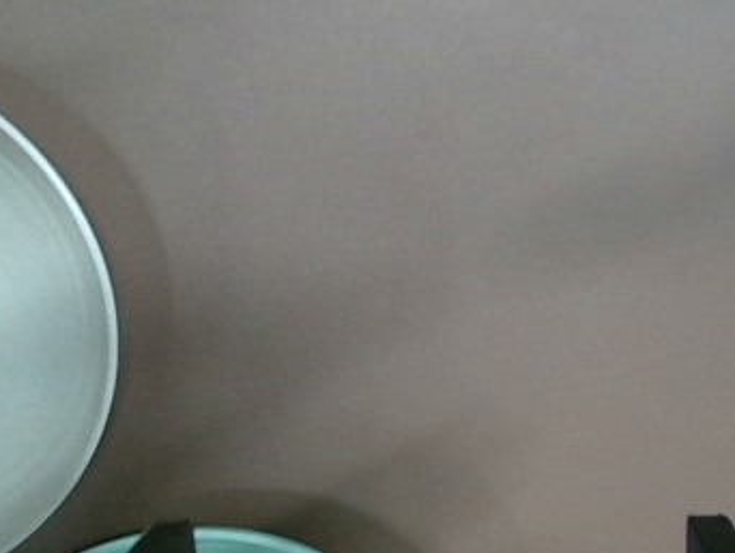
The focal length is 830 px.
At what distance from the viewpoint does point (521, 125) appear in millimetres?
311

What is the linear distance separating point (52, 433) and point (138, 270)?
70mm

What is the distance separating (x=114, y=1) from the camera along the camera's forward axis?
307 mm

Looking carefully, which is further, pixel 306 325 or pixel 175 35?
pixel 306 325

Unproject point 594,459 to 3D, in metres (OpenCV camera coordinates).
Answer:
(0.094, 0.076, 0.340)

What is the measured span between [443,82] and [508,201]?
0.05 meters

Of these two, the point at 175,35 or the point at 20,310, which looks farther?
the point at 20,310

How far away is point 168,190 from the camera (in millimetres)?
322

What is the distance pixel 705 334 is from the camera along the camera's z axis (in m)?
0.33

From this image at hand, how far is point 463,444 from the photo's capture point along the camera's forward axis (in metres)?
0.34

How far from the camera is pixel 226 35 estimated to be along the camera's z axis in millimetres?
308

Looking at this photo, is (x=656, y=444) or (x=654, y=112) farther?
(x=656, y=444)

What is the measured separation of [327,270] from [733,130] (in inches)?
6.65

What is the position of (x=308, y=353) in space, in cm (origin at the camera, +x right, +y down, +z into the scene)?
(-2.2, 3.0, 33.3)

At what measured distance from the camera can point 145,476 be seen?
0.35 m

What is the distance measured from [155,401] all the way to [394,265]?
106 mm

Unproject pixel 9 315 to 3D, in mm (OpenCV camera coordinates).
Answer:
(-131, 14, 333)

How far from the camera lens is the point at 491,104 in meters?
0.31

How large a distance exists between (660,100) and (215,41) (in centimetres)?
16.9

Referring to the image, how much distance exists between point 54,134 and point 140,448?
0.406ft

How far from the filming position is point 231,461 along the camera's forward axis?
0.34m
